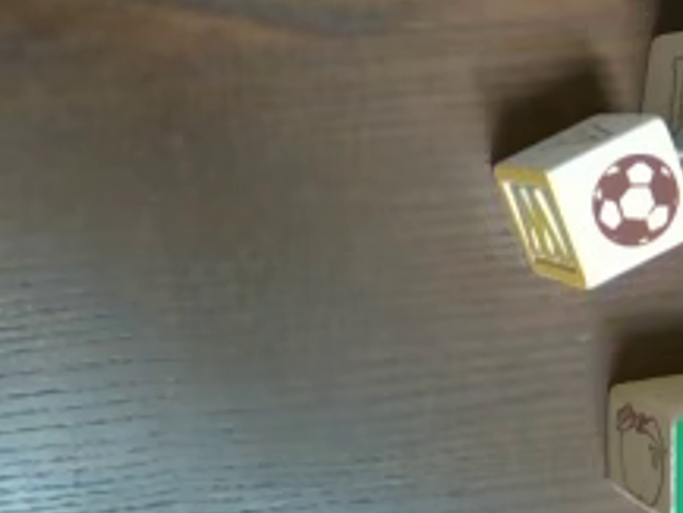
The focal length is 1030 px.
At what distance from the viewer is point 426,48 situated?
0.259 m

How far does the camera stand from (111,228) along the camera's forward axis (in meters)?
0.243

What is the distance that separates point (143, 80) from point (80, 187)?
0.096ft

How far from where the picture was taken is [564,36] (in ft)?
0.881

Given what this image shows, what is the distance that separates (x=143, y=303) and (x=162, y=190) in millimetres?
28

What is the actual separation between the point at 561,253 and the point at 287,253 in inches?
2.54

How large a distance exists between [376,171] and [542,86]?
47mm

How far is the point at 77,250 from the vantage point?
0.793 ft

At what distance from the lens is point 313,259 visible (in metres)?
0.258

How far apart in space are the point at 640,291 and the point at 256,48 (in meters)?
0.120

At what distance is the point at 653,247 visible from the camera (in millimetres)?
248

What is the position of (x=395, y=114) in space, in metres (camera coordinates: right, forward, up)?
(0.012, 0.259, 0.035)

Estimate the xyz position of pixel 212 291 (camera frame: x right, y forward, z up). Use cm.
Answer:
(-3.3, 25.2, -0.9)

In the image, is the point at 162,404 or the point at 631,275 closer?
the point at 162,404

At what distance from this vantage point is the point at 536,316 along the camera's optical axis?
27.7 cm

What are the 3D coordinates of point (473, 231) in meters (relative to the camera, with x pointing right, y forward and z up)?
(0.032, 0.268, 0.006)

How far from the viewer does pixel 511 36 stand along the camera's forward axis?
265mm

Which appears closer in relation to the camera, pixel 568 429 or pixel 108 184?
pixel 108 184

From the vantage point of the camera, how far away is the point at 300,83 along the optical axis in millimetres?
252

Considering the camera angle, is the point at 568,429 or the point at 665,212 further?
the point at 568,429
